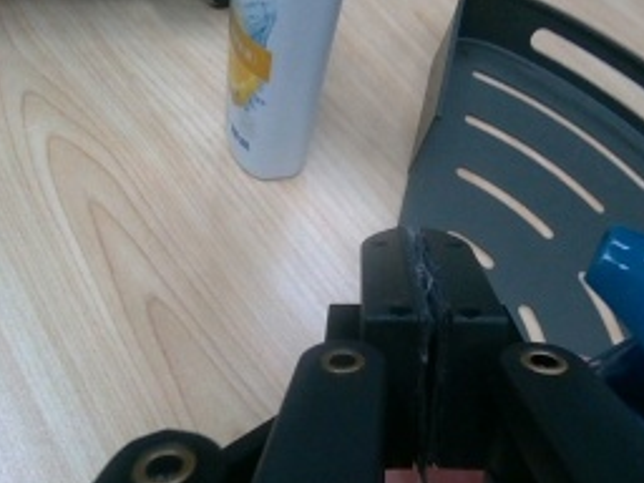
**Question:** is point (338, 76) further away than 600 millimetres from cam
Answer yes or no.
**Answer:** no

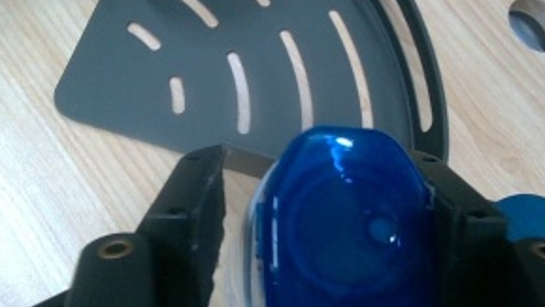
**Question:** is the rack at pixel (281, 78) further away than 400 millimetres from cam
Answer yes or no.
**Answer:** no

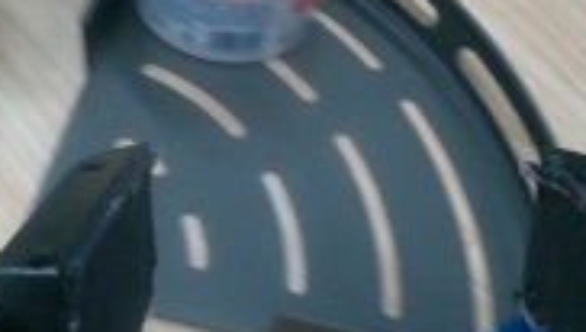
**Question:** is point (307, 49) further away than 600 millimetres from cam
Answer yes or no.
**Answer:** no

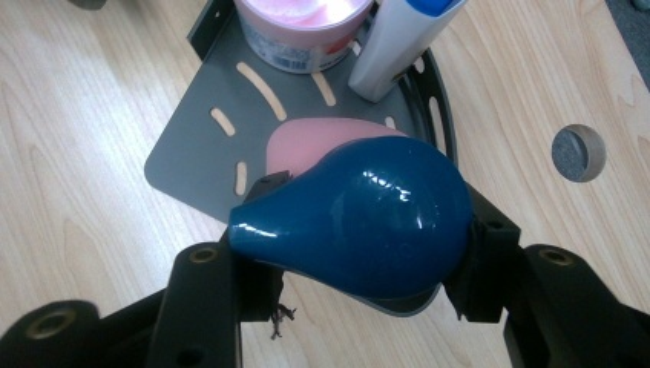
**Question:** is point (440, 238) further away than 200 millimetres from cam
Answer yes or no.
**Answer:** no

